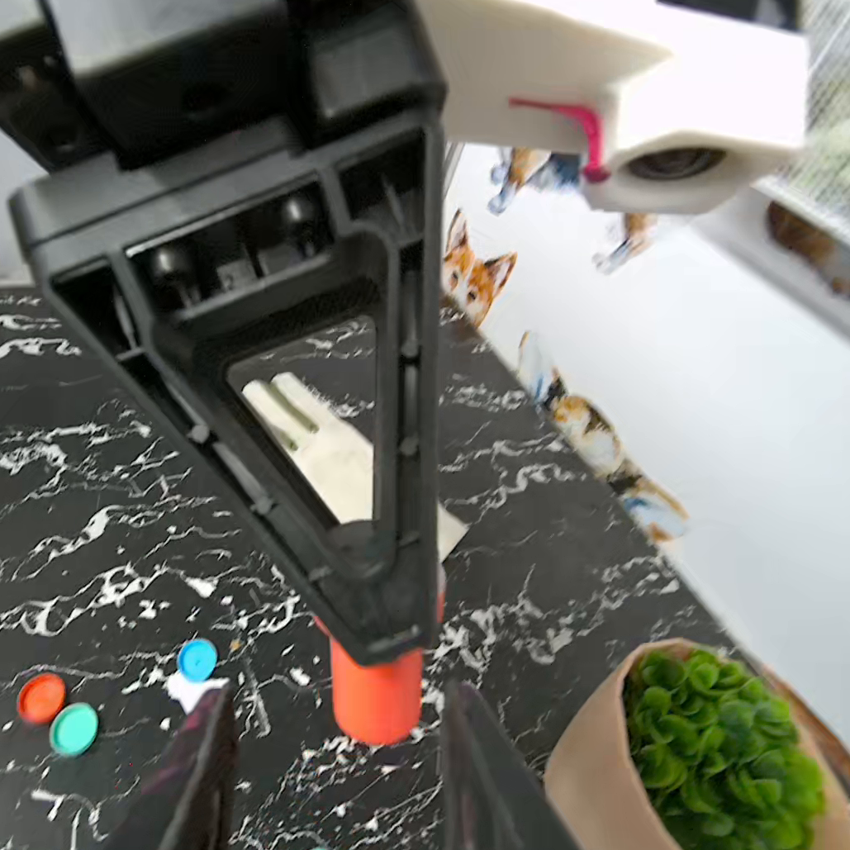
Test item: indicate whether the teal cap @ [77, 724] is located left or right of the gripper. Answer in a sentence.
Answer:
With respect to the fingers, the teal cap @ [77, 724] is located on the left.
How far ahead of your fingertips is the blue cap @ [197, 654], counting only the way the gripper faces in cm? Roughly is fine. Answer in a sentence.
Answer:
The along-axis distance from the fingertips to the blue cap @ [197, 654] works out to 22 cm.
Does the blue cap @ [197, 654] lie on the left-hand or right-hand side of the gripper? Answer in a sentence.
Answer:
In this image, the blue cap @ [197, 654] sits on the gripper's left.
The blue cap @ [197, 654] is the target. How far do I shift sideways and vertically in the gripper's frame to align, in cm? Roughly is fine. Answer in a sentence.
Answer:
Aligning the claw with the blue cap @ [197, 654] in the gripper's own frame takes 11 cm to the left and 24 cm down.
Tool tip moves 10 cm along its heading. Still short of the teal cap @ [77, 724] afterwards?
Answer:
yes
